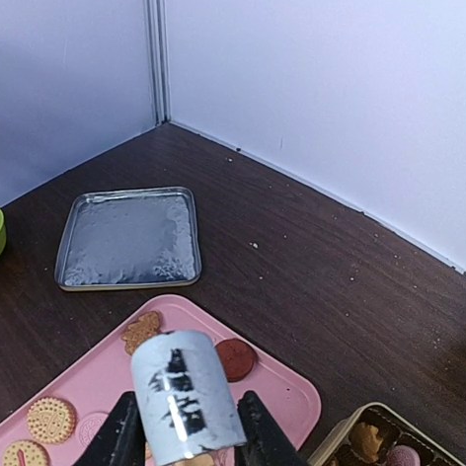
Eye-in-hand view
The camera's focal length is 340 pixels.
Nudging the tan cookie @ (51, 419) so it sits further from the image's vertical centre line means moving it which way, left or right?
Left
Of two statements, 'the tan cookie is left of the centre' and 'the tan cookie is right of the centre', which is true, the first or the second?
The first
